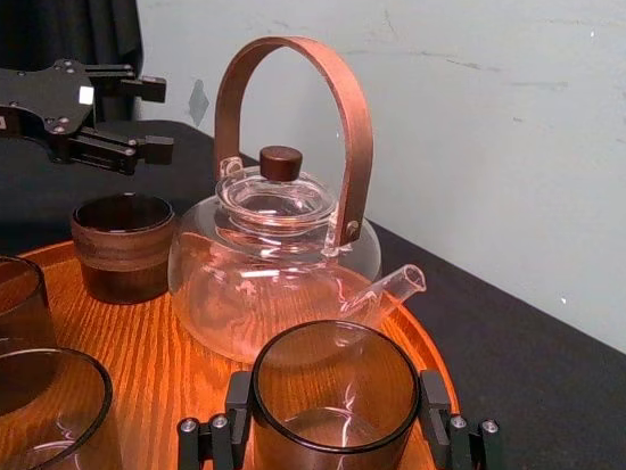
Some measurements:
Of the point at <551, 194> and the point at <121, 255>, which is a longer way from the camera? point at <551, 194>
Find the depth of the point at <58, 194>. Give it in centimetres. 49.8
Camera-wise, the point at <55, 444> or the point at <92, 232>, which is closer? point at <55, 444>
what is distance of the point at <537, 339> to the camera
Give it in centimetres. 33.9
